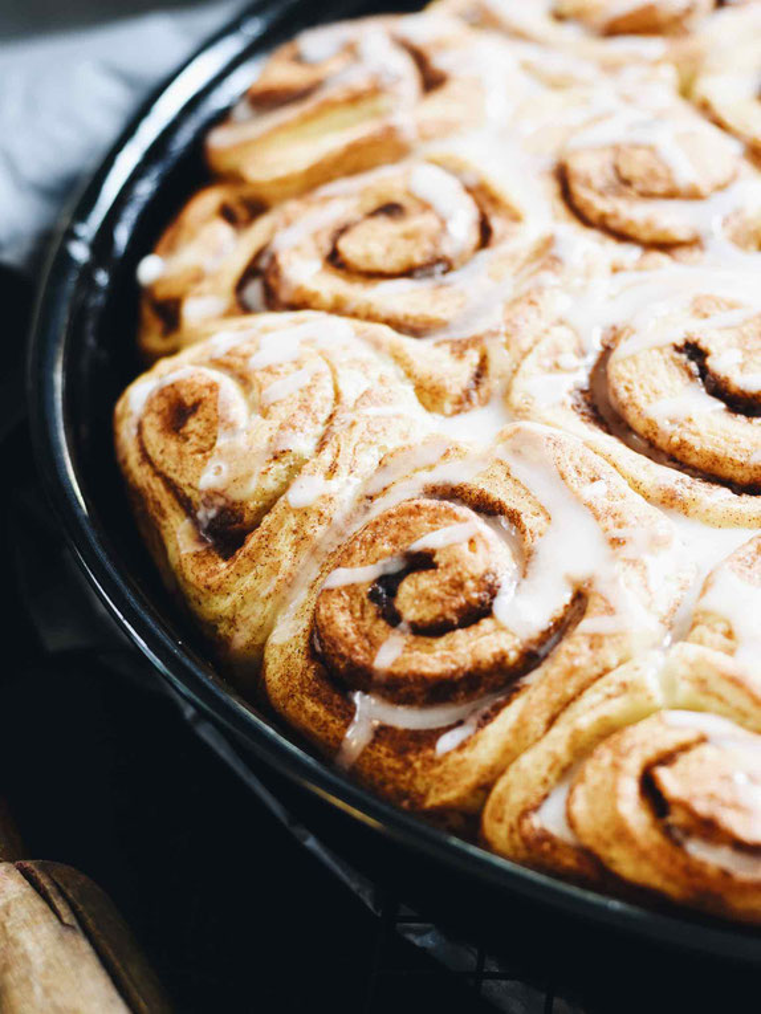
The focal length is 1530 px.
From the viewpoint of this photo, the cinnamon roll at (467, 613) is 29.5 centimeters away.
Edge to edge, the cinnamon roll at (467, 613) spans 7.8 centimeters.
